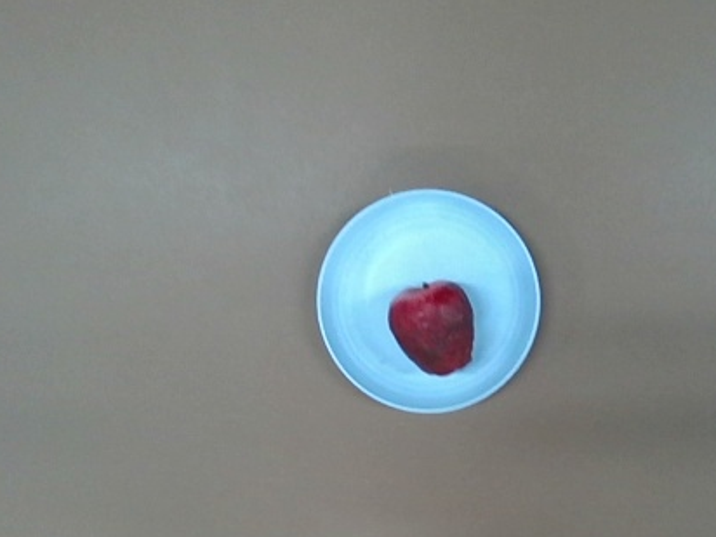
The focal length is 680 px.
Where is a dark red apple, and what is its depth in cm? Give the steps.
Location: (433, 313)
Edges: (416, 287), (457, 370)
Apparent size = √((457 - 416)² + (370 - 287)²) = 93 px
Actual size ≈ 8.0 cm
Depth = focal length × actual size / apparent size = 680 × 8.0 / 93 = 58.5 cm
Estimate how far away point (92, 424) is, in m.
0.664
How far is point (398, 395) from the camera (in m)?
0.626
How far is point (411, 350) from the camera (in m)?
0.580
